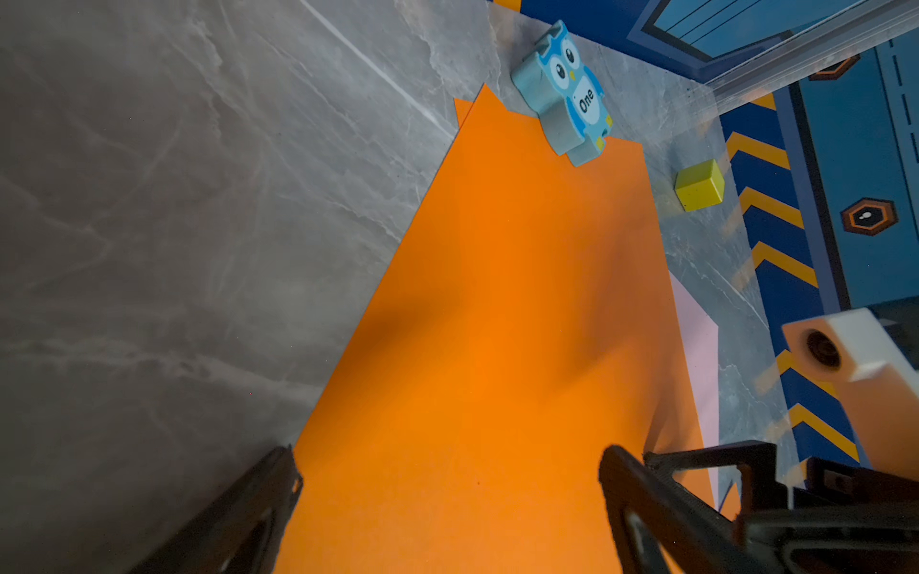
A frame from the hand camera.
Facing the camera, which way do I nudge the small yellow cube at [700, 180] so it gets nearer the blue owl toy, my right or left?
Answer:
right
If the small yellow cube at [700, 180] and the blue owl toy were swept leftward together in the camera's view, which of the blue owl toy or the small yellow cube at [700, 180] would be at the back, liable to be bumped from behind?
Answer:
the small yellow cube
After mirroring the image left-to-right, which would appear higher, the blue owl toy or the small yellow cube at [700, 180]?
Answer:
the blue owl toy
